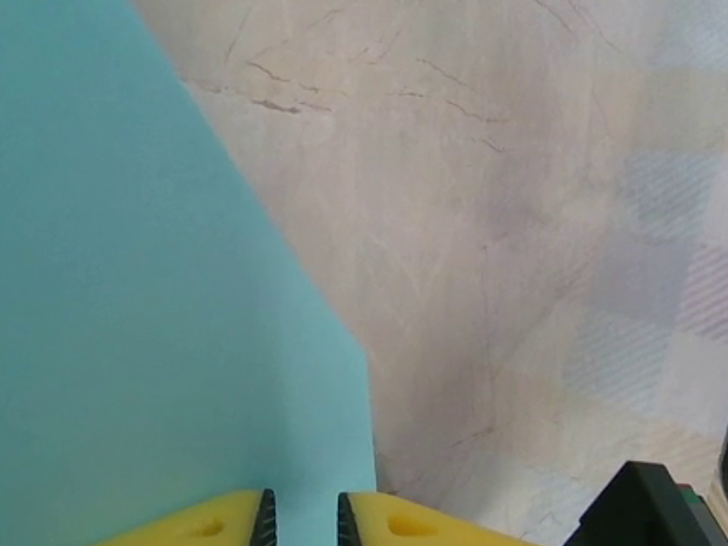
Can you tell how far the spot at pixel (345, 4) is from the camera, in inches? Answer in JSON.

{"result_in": 4.4}

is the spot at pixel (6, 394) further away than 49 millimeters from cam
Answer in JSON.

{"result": true}

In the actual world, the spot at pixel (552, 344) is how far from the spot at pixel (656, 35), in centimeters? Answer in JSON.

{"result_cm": 11.2}

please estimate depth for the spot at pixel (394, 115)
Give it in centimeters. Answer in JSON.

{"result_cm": 12.9}

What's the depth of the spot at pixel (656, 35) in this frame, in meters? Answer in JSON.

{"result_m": 0.240}

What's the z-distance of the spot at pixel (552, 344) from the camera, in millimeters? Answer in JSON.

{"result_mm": 222}

